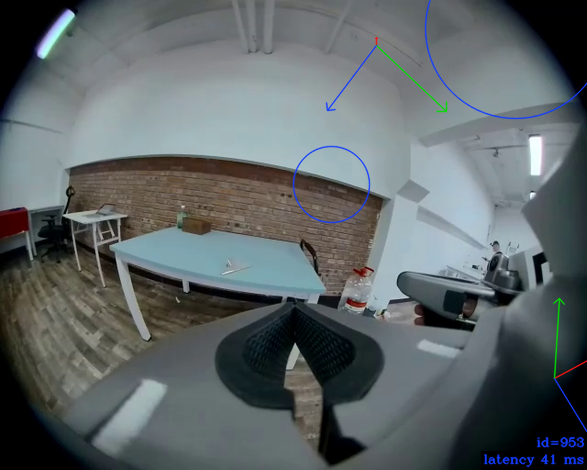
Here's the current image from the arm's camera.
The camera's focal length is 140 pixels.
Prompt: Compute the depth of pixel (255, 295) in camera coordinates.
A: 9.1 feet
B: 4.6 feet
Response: B

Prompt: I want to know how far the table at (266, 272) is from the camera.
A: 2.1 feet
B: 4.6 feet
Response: A

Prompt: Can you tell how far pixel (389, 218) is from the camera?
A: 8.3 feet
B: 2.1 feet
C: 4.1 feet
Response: C

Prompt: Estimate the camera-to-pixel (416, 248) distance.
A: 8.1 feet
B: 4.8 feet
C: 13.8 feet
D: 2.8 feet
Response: B

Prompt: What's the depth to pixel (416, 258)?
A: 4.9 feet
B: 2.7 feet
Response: A

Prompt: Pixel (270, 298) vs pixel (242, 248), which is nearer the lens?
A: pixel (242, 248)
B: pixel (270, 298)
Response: A

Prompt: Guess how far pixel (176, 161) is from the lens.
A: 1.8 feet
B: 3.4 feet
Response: B

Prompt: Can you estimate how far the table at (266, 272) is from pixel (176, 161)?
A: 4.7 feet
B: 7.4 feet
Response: A

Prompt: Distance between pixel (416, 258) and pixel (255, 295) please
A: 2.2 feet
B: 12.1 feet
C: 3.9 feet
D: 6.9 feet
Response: D

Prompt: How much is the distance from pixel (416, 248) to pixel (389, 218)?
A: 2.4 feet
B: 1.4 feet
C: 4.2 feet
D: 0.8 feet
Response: A

